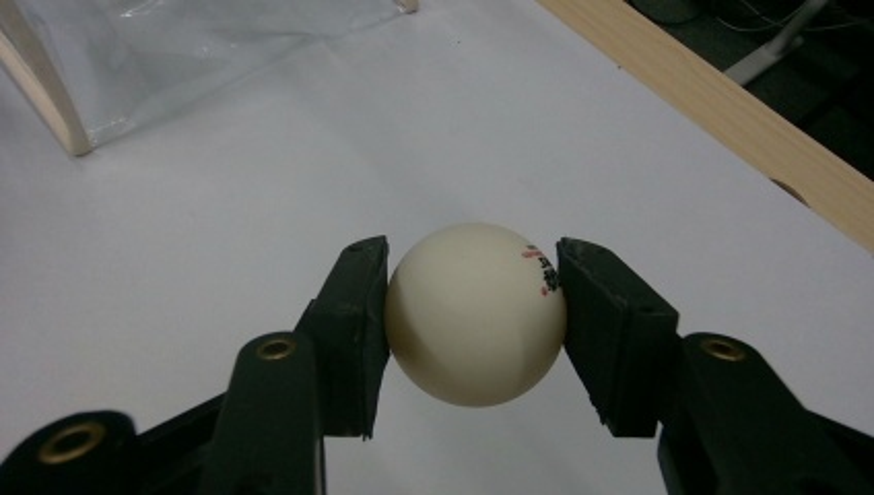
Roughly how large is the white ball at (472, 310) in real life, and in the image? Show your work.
True span ≈ 3.7 cm
Edge pixels: (419, 244), (532, 386)
Span in the image = √((532 − 419)² + (386 − 244)²) = 181 px
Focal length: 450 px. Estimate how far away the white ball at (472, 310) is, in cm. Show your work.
Depth = focal length × true span ÷ span in the image = 450 × 3.7 ÷ 181 = 9.2 cm
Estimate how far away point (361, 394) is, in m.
0.076
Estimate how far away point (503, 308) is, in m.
0.086
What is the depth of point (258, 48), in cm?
30.1
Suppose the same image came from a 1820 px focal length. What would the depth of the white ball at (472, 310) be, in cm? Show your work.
Depth = focal length × true span ÷ span in the image = 1820 × 3.7 ÷ 181 = 37.2 cm
